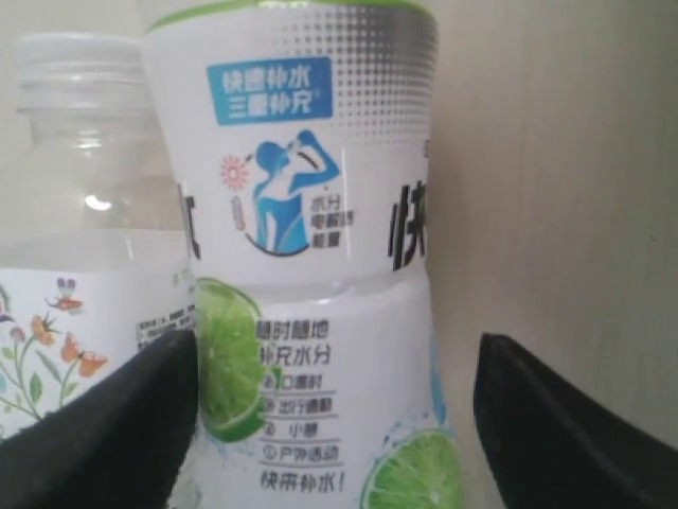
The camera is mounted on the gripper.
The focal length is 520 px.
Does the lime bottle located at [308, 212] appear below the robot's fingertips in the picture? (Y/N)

N

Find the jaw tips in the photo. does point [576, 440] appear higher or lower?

lower

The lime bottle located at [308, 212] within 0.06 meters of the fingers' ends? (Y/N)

Y

